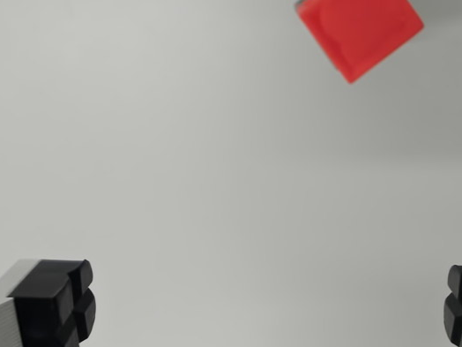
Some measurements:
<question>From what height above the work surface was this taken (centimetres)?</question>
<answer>It's 38 cm up.</answer>
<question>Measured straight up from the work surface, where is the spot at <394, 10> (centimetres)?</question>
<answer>It's 10 cm up.</answer>
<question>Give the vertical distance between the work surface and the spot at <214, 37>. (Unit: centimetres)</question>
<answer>It's 0 cm up.</answer>
